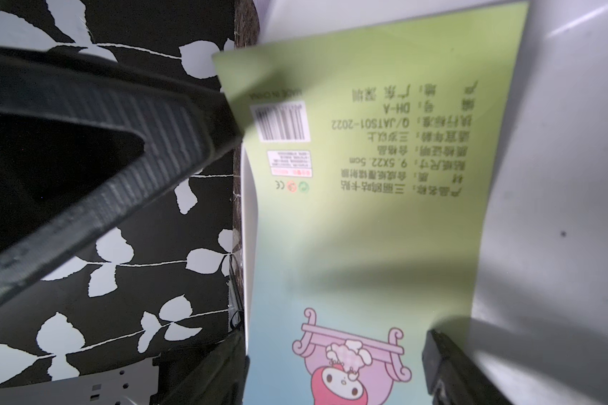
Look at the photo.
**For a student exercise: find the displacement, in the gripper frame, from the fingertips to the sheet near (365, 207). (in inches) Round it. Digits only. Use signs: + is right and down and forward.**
(0, -2, 0)

